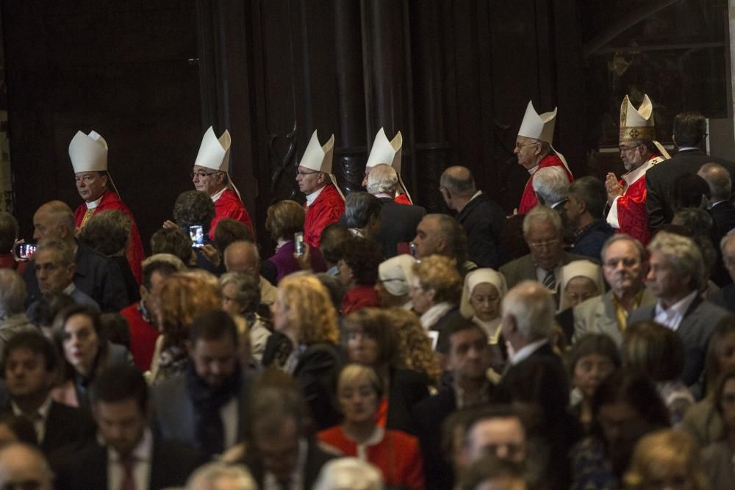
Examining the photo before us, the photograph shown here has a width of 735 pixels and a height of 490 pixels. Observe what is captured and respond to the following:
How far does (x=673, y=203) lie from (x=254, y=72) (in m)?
10.8

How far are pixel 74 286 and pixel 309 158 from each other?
704 centimetres

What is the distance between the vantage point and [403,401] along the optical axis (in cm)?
1103

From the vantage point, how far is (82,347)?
11406 millimetres

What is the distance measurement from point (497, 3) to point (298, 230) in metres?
9.92

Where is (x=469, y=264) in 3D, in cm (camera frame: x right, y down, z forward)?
(48, 9, 1558)

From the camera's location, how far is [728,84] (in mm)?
27187

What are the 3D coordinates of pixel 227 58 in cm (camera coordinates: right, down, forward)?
(-112, -150, 2628)

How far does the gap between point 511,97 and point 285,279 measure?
14649mm

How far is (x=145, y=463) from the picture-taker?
9.49 metres

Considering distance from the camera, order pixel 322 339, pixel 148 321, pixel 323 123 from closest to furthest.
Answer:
pixel 322 339, pixel 148 321, pixel 323 123

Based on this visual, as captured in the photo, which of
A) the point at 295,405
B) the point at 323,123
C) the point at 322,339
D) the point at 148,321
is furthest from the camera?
the point at 323,123

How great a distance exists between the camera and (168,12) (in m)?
30.5

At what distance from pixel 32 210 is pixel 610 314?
17910mm

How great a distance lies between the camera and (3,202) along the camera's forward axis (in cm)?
2953

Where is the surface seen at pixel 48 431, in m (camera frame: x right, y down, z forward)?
(-1.01, 0.59, 10.38)

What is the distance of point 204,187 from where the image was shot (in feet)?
70.7

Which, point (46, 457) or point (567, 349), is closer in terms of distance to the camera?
point (46, 457)

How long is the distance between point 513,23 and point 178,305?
15.2 m

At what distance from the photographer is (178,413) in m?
10.5

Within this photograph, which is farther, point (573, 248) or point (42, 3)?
point (42, 3)

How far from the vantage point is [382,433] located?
33.2 feet

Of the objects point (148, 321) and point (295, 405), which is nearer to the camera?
point (295, 405)
